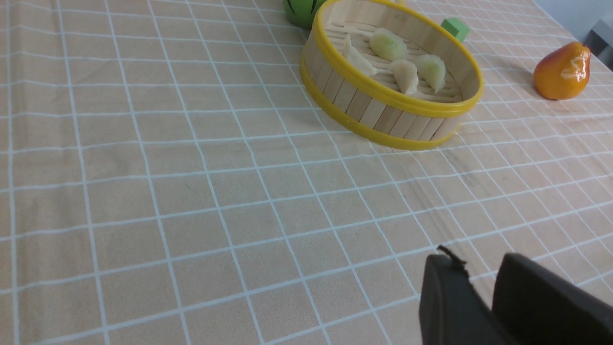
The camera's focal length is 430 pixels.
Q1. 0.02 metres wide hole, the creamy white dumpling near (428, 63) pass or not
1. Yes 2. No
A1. 2

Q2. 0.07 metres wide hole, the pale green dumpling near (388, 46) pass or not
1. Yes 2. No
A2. 1

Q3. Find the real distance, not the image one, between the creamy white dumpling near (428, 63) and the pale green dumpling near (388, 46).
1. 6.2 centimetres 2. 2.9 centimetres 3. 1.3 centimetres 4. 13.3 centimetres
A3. 1

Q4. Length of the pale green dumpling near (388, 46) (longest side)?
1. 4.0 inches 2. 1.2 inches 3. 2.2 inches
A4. 3

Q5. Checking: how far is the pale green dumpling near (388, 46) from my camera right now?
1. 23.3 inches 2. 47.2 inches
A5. 1

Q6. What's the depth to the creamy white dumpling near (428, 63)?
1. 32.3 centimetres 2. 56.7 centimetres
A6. 2

